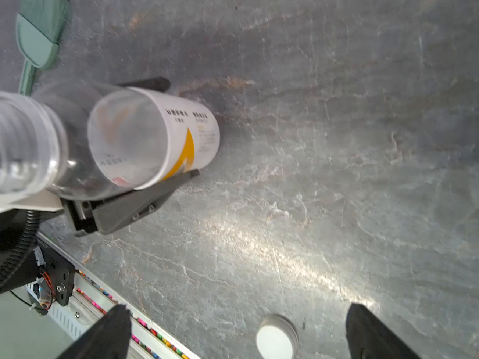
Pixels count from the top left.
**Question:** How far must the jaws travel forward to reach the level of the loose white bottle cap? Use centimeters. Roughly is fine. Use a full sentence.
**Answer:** The approach depth from the fingertips to the loose white bottle cap is about 8 cm.

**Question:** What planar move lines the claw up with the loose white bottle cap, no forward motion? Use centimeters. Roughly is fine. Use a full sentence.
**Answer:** To center the loose white bottle cap on the tool axis, the gripper moves 4 cm right and 15 cm down.

